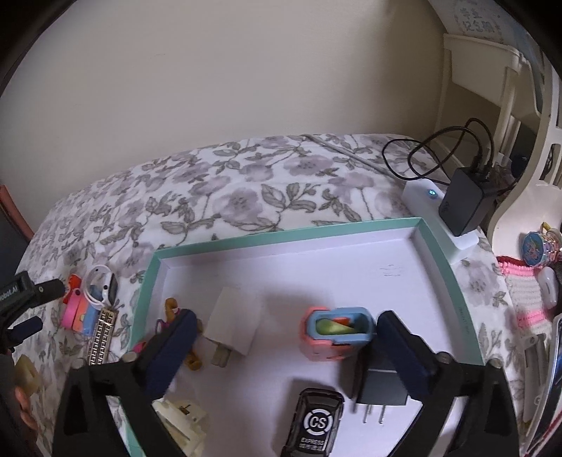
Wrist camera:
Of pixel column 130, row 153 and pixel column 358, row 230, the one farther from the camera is pixel column 130, row 153.
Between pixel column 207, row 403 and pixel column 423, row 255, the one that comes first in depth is pixel column 207, row 403.
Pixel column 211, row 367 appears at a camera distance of 155 mm.
